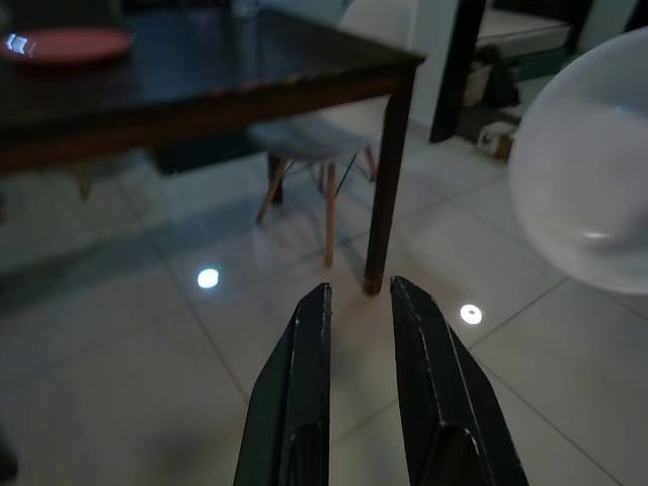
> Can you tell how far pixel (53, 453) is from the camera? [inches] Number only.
32.8
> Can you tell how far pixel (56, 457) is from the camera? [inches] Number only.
32.6
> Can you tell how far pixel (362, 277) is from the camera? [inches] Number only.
49.1
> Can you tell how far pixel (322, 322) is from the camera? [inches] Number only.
3.5
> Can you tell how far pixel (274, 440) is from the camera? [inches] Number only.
2.6
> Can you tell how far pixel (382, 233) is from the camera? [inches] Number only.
41.3
